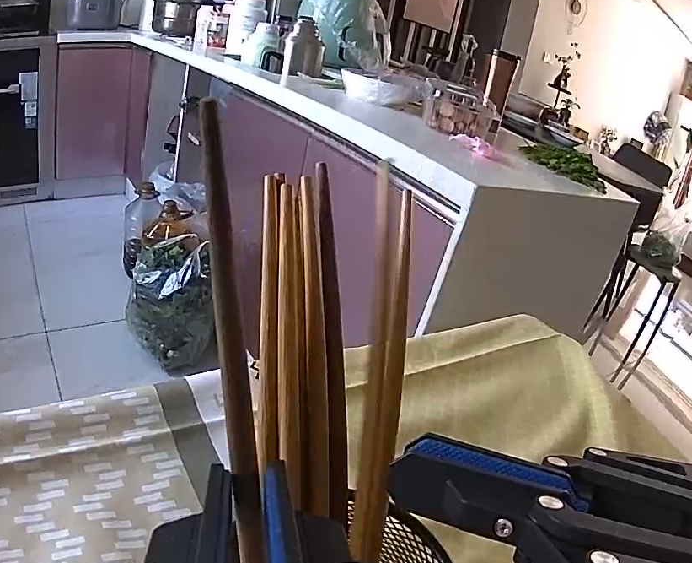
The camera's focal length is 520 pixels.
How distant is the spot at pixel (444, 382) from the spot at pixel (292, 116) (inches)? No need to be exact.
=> approx 31 in
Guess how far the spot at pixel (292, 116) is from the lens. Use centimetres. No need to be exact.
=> Depth: 105 cm.
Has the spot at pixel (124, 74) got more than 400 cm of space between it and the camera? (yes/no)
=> no
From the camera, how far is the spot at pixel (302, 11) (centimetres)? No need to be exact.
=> Close to 156 cm.
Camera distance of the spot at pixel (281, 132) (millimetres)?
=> Estimated at 1094 mm.
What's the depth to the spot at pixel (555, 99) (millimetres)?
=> The camera is 4489 mm from the spot at pixel (555, 99).
